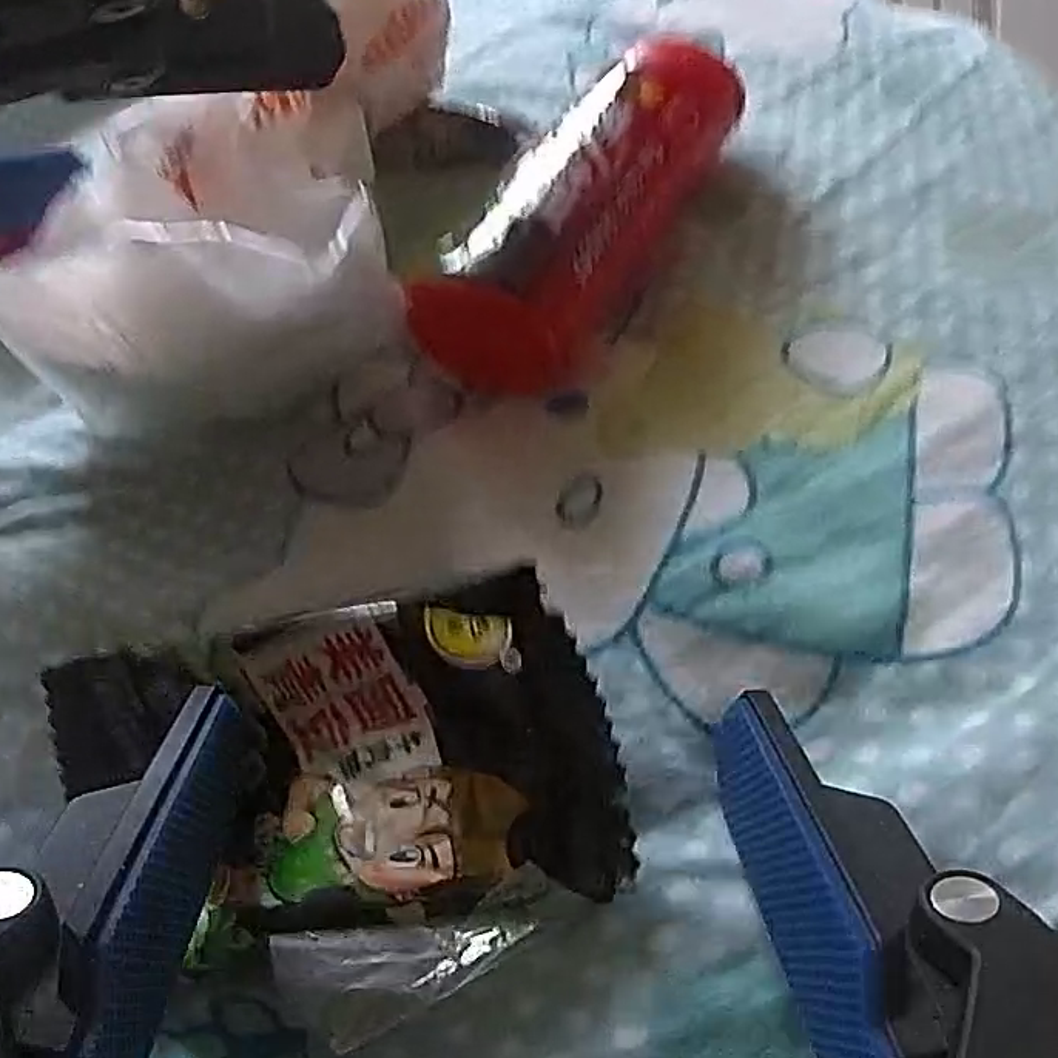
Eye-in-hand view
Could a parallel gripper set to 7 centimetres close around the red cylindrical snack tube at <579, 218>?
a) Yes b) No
a) Yes

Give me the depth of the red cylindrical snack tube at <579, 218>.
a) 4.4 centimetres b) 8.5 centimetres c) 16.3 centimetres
c) 16.3 centimetres

